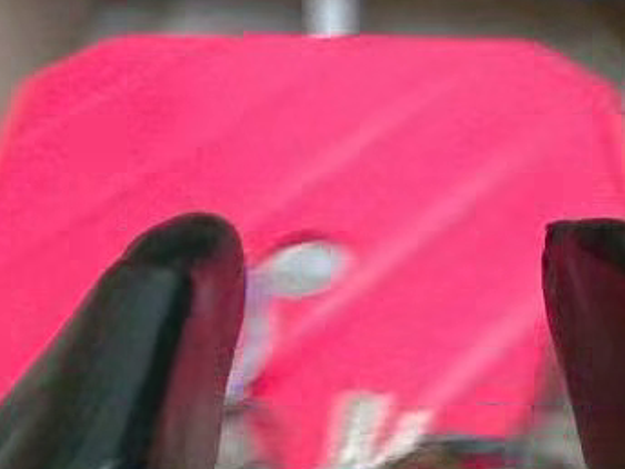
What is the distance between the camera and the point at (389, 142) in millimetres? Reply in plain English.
About 285 mm.
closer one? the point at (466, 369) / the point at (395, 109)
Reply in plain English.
Going with the point at (466, 369).
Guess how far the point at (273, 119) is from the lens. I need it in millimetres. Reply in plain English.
The camera is 298 mm from the point at (273, 119).
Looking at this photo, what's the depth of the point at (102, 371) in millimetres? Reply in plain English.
Close to 62 mm.
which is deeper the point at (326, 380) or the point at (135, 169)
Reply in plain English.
It would be the point at (135, 169).
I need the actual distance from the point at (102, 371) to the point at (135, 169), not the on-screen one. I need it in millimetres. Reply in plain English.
I'd say 230 mm.
